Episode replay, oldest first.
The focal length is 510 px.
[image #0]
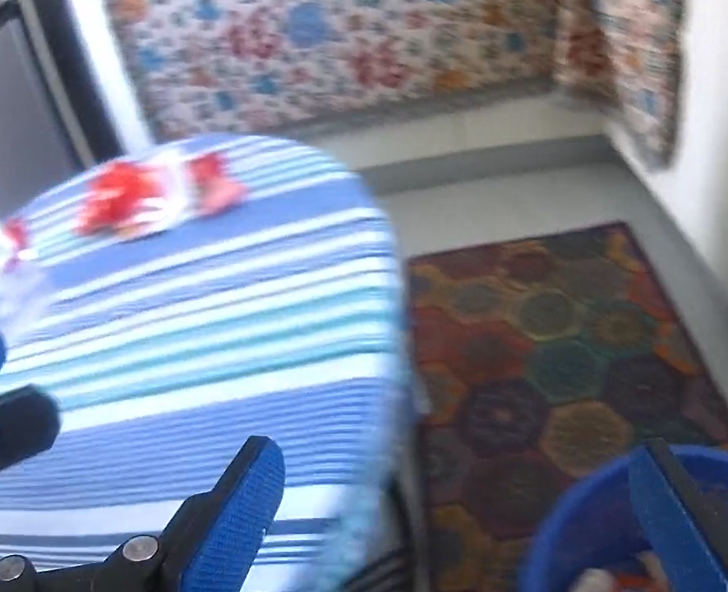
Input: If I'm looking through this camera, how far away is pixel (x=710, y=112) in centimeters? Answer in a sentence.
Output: Pixel (x=710, y=112) sits about 56.8 centimetres away.
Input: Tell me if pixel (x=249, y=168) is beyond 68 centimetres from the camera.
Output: Nope
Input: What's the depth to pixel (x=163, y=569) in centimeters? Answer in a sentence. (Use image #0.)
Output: It's about 6.9 centimetres away.
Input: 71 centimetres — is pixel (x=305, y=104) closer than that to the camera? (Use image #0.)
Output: Nope
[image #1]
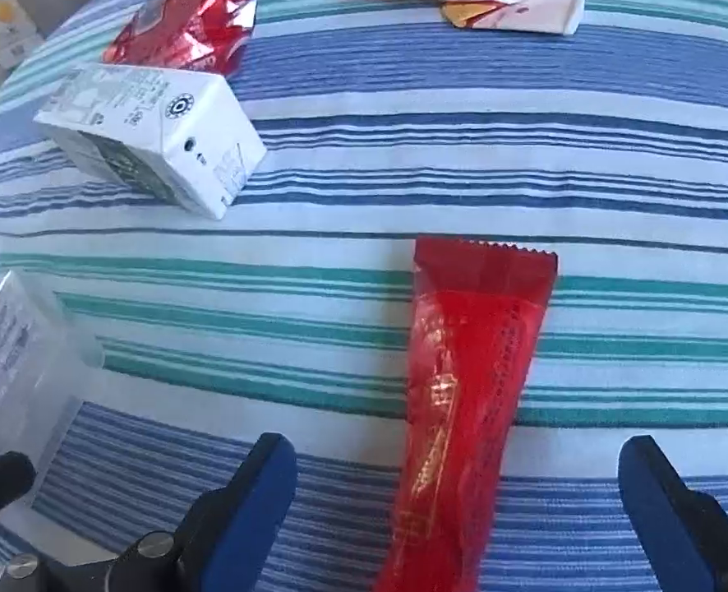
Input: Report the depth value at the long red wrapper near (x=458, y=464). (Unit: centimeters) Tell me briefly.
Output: Depth: 10.9 centimetres.
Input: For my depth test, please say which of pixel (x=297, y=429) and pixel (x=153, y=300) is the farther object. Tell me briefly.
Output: Pixel (x=153, y=300), by depth.
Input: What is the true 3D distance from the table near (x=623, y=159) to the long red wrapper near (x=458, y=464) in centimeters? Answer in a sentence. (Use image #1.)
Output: I get 12.0 centimetres.
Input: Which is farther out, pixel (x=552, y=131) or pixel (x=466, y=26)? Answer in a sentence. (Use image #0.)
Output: Pixel (x=552, y=131) is further.
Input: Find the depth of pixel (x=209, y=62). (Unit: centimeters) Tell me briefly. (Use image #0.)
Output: About 95.7 centimetres from the camera.
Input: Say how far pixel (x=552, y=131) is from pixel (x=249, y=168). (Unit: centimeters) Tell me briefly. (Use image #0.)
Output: About 85.5 centimetres, straight-line.
